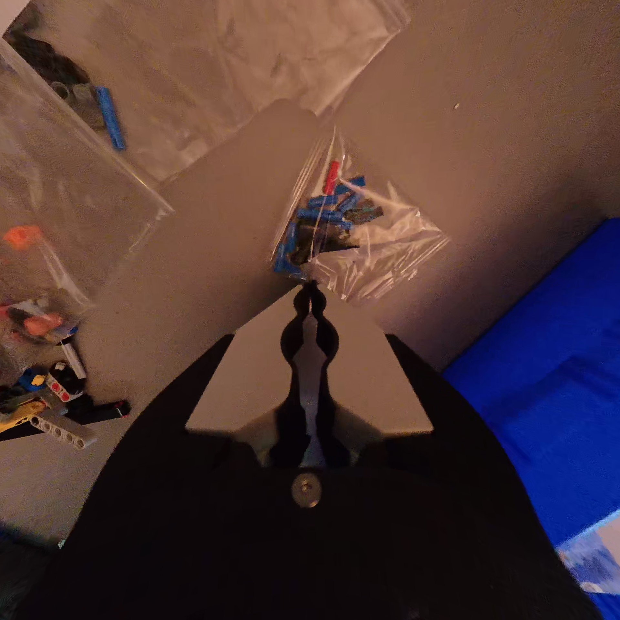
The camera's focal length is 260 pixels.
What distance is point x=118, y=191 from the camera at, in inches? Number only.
5.2

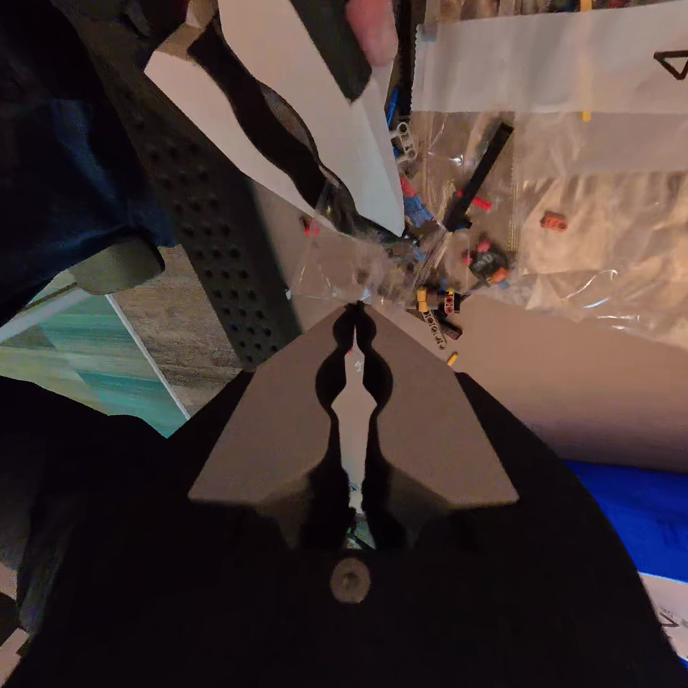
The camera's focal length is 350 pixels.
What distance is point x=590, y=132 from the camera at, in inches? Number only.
7.4

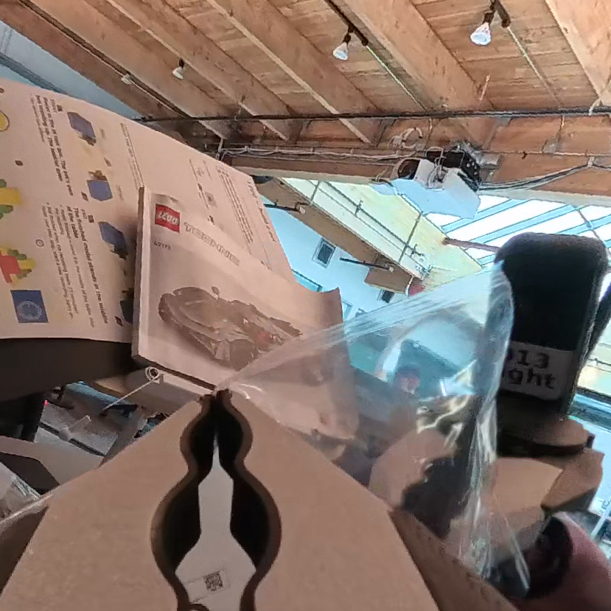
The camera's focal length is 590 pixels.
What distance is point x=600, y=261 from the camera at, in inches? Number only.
11.3

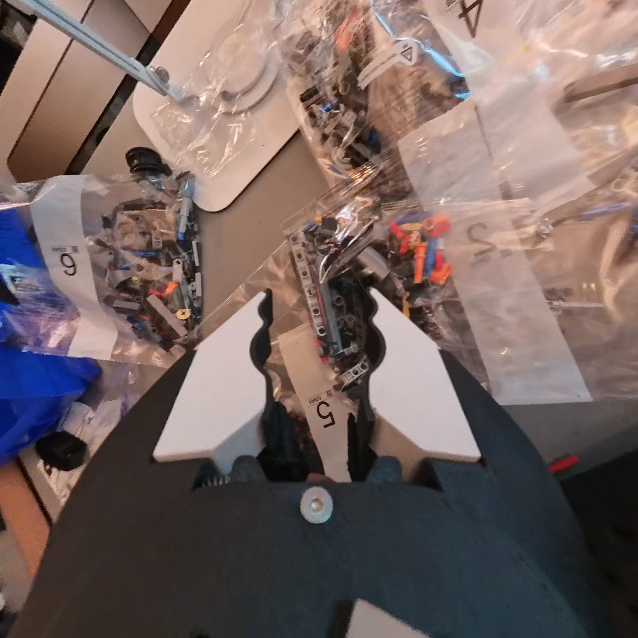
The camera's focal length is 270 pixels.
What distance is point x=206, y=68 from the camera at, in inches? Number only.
9.4

